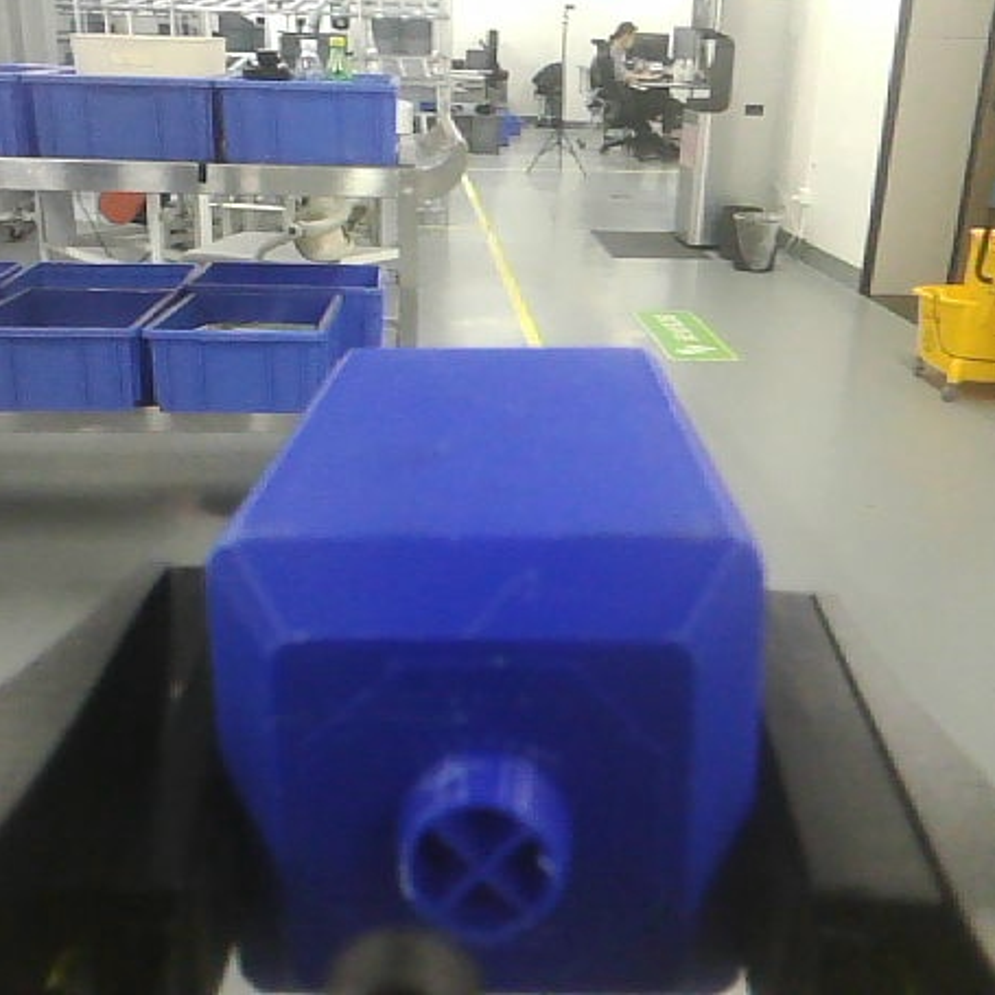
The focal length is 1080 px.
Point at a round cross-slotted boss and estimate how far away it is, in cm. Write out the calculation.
Position in the image: (486, 847)
Edge pixels: (484, 755), (484, 943)
Apparent size = 943 - 755 = 188 px
Physical size ≈ 1.4 cm
Distance from the camera = focal length × physical size / apparent size = 1080 × 1.4 / 188 = 8.0 cm
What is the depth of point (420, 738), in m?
0.08
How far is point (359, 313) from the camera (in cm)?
243.7
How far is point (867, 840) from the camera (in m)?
0.07
